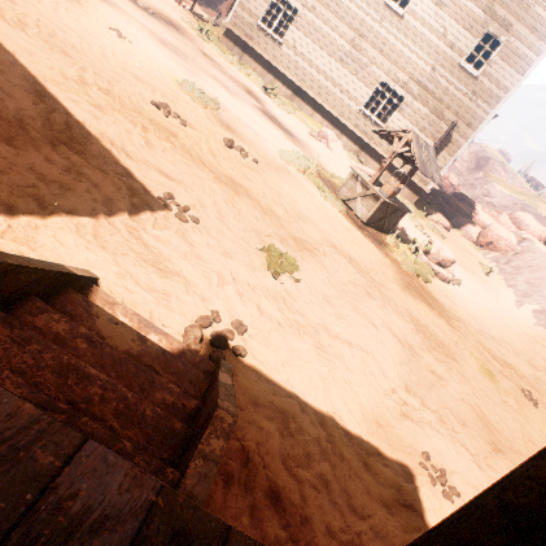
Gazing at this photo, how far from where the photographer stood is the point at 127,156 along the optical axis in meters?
5.16

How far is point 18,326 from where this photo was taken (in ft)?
6.17

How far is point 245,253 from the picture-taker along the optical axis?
4951 mm

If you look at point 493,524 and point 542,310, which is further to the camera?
point 542,310

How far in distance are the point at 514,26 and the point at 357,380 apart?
706 inches

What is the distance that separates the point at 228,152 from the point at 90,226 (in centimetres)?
431

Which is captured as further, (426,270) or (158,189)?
(426,270)

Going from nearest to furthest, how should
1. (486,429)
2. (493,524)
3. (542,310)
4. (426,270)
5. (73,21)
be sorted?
1. (493,524)
2. (486,429)
3. (73,21)
4. (426,270)
5. (542,310)

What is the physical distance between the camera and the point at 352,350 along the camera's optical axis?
4.65 metres

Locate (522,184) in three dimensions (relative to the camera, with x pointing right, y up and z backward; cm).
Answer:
(3612, 1268, -5612)

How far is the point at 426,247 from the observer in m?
10.8

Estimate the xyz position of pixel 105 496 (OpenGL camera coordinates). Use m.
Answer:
(-0.45, -0.61, -1.20)

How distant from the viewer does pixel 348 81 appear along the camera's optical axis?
719 inches

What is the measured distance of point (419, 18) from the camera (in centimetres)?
1663

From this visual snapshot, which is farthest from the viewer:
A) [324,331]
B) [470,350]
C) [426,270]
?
[426,270]

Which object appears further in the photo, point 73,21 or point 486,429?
point 73,21

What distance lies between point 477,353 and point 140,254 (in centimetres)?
667

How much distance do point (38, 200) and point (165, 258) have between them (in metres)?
1.07

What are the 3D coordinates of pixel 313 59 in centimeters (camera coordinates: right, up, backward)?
(192, 955, -1855)

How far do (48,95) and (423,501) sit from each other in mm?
5820

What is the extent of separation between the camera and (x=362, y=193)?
1011 centimetres

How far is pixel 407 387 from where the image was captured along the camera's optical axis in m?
4.75

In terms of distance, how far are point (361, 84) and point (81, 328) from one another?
18.7 metres
